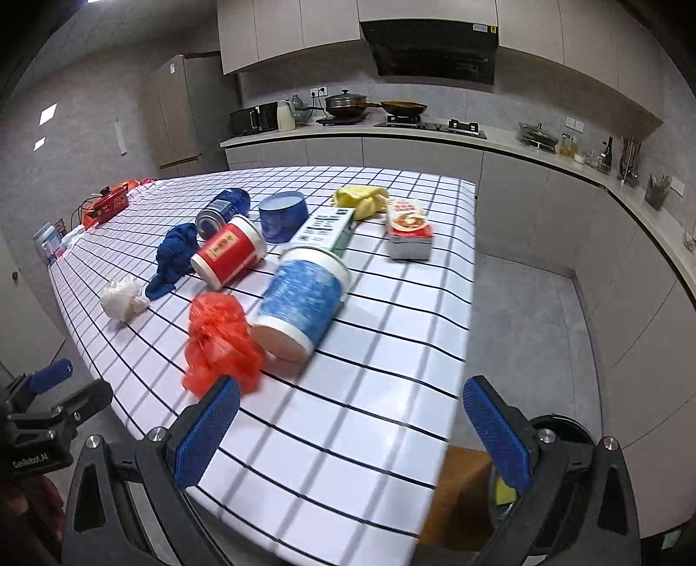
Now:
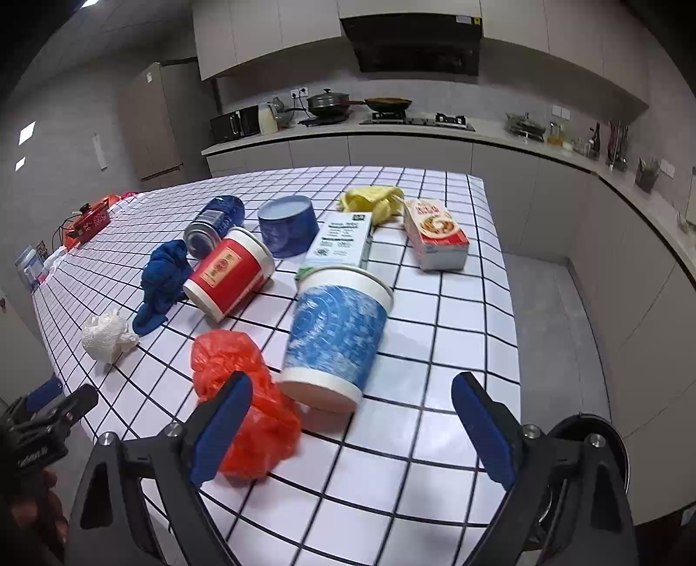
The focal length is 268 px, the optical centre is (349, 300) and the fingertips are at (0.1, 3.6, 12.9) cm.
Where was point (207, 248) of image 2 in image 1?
[214, 231]
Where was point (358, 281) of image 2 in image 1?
[320, 258]
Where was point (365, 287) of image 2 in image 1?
[325, 263]
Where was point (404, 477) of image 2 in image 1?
[340, 420]
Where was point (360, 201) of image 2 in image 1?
[347, 198]
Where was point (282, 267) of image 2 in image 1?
[275, 250]
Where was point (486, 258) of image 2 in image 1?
[456, 252]
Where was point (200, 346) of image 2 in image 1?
[197, 303]
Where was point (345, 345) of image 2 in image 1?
[301, 302]
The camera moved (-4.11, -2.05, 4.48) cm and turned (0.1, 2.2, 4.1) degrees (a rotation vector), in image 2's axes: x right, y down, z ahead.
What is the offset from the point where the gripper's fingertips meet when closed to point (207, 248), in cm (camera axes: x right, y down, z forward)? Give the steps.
Match in image 1: (214, 231)
Lens distortion: too large to triangulate
Estimated depth ~ 30.1 cm
Right of the camera ~ -17.9 cm
Down from the camera ~ -6.6 cm
Offset = (right, down, depth) - fingertips = (-17.9, -6.6, 30.1) - (0.1, 3.6, 12.9) = (-18.0, -10.2, 17.2) cm
Between the fingers? no
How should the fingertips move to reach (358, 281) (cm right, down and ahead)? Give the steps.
Match in image 1: (320, 258)
Lens distortion: small
Corrected for the turn = (320, 258) rotated by (-0.1, -2.2, -4.1) degrees = (307, 261)
Disparity in x = 307 - 358 = -51 px
Pixels from centre = 307 - 349 = -42 px
Depth = (focal length * move right - pixels from centre * move ahead) / disparity = (268 * (-4.11) - (-42) * 4.48) / (-51) = (-1101.48 - (-188.16)) / (-51) = -913.32 / (-51) = 17.9 cm
Right of the camera = (x - centre x) * depth / focal length = (358 - 349) * 17.9 / 268 = 0.6 cm
Down from the camera = (y - centre y) * depth / focal length = (281 - 300) * 17.9 / 268 = -1.3 cm
Offset = (right, down, depth) - fingertips = (0.6, -1.3, 17.9) - (0.1, 3.6, 12.9) = (0.5, -4.9, 5.0) cm
Between the fingers? no
